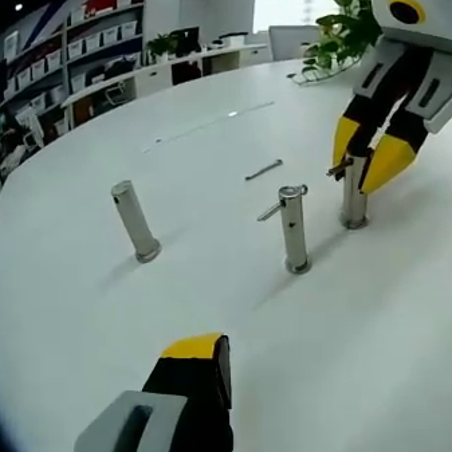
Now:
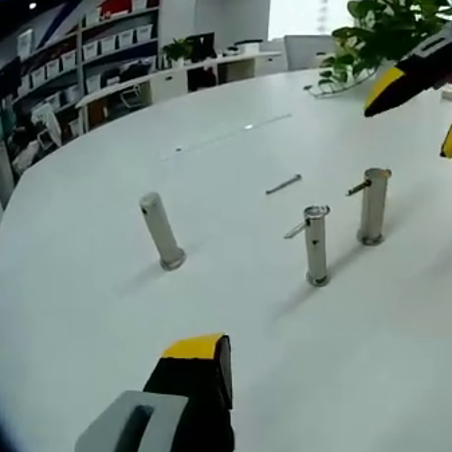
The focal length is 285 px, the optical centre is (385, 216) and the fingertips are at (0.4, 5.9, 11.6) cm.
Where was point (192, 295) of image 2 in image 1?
[171, 286]
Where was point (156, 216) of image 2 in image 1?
[129, 206]
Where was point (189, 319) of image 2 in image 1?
[170, 311]
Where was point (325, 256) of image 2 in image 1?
[304, 241]
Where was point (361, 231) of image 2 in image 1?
[344, 215]
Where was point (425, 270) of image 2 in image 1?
[413, 254]
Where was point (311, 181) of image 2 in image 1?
[292, 165]
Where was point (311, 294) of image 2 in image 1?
[292, 281]
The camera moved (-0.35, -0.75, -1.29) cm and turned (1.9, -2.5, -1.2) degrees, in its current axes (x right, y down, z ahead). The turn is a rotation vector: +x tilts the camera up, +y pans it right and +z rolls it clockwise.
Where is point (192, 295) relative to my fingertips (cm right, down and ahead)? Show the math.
In image 1: (171, 286)
Lens distortion: too large to triangulate
Estimated depth ≈ 17.6 cm
Right of the camera ≈ -14.9 cm
Down from the camera ≈ 6.1 cm
From the fingertips = (right, down, depth) - fingertips = (-14.9, 6.1, 17.6) - (0.4, 5.9, 11.6) = (-15.3, 0.2, 6.0) cm
Would closing now pinch that exact spot? no
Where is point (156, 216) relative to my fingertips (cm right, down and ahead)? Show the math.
In image 1: (129, 206)
Lens distortion: too large to triangulate
Estimated depth ≈ 16.7 cm
Right of the camera ≈ -17.7 cm
Down from the camera ≈ 0.0 cm
From the fingertips = (right, down, depth) - fingertips = (-17.7, 0.0, 16.7) - (0.4, 5.9, 11.6) = (-18.1, -5.9, 5.1) cm
Would closing now pinch that exact spot? no
